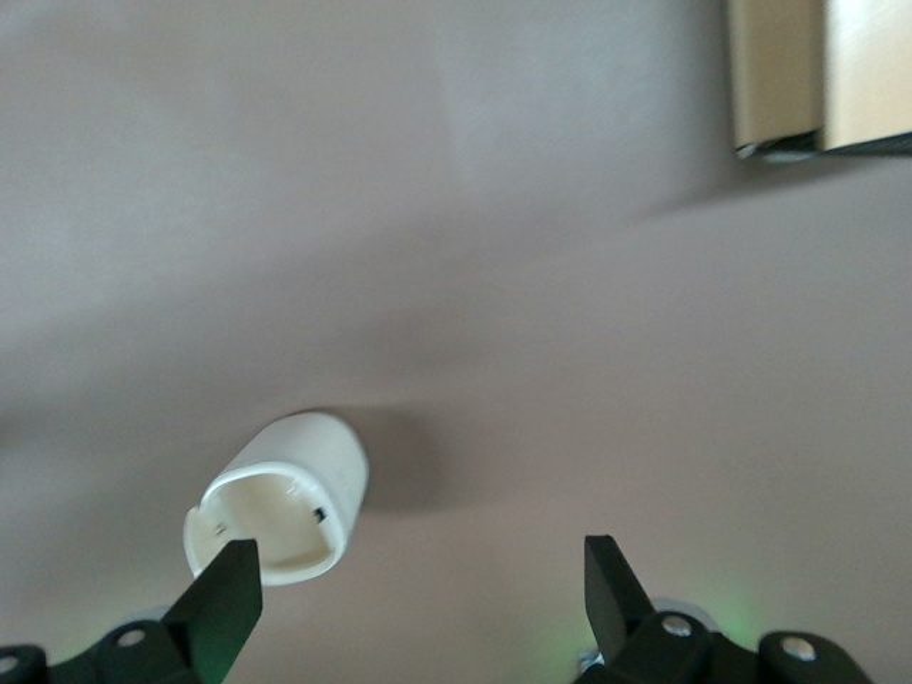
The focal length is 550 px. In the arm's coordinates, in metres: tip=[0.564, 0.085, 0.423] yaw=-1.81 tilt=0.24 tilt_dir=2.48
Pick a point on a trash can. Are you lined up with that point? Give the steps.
Trash can: pixel (287, 492)
Where the gripper would land: (495, 254)
Gap right in the picture ≈ -0.202 m
Gap up in the picture ≈ -0.219 m
Picture right, in the arm's axes = (cos(yaw), sin(yaw)) = (cos(-1.81), sin(-1.81)) = (-0.237, -0.972)
Picture up, in the arm's axes = (-sin(yaw), cos(yaw)) = (0.972, -0.237)
Move = gap right × picture right + gap up × picture up = -0.202 × (-0.237, -0.972) + (-0.219) × (0.972, -0.237) = (-0.165, 0.248) m
Target = tip + move = (0.564, 0.085) + (-0.165, 0.248) = (0.399, 0.333) m
Distance to move = √((-0.165)² + 0.248²) = 0.298 m
Lined up (within 0.02 m)? 0.298 ≥ 0.02, so no
